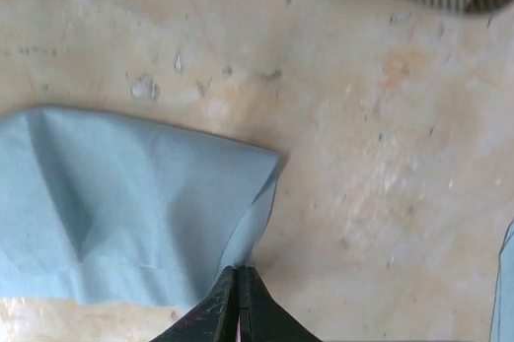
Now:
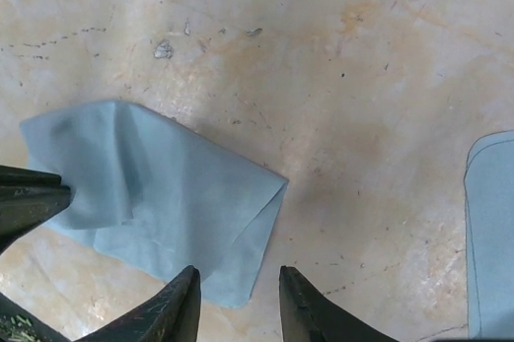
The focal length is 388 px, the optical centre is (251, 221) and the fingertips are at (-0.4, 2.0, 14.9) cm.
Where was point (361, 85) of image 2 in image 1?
[400, 149]
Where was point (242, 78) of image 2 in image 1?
[253, 131]
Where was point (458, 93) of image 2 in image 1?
[506, 164]
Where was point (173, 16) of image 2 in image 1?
[157, 43]
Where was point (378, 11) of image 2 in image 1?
[428, 63]
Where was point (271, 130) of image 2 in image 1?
[290, 195]
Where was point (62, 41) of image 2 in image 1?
out of view
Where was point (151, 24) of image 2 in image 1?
[125, 51]
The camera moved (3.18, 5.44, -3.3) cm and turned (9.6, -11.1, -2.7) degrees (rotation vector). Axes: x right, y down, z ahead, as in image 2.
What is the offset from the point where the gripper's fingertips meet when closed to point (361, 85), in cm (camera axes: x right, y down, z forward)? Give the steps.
Match in image 1: (400, 149)
Lens distortion: small
Without the rotation = (400, 149) rotated by (-9.6, 11.1, 2.7) degrees = (493, 221)
Disparity in y = 221 - 85 = 136 px
Pixels from centre = 221 - 221 = 0 px
Depth = (focal length · move down - pixels from centre · move ahead) / disparity = (388 · 5.44 - 0 · (-3.3)) / 136 = (2110.72 - 0) / 136 = 2110.72 / 136 = 15.5 cm
Right of the camera = (x - centre x) · depth / focal length = (361 - 251) · 15.5 / 388 = 4.4 cm
Down from the camera = (y - centre y) · depth / focal length = (85 - 221) · 15.5 / 388 = -5.4 cm
From the fingertips = (right, down, depth) - fingertips = (4.4, -5.4, 15.5) - (-0.4, 2.0, 14.9) = (4.8, -7.4, 0.6) cm
Would the fingertips close on that exact spot? no
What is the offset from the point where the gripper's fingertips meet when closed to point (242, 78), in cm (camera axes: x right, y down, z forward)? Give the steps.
Match in image 1: (253, 131)
Lens distortion: small
Without the rotation = (253, 131) rotated by (-9.6, 11.1, 2.7) degrees = (331, 199)
Disparity in y = 199 - 78 = 121 px
Pixels from centre = 199 - 221 = -22 px
Depth = (focal length · move down - pixels from centre · move ahead) / disparity = (388 · 5.44 - (-22) · (-3.3)) / 121 = (2110.72 - 72.6) / 121 = 2038.12 / 121 = 16.8 cm
Right of the camera = (x - centre x) · depth / focal length = (242 - 251) · 16.8 / 388 = -0.4 cm
Down from the camera = (y - centre y) · depth / focal length = (78 - 221) · 16.8 / 388 = -6.2 cm
From the fingertips = (right, down, depth) - fingertips = (-0.4, -6.2, 16.8) - (-0.4, 2.0, 14.9) = (0.0, -8.2, 1.9) cm
Would the fingertips close on that exact spot? no
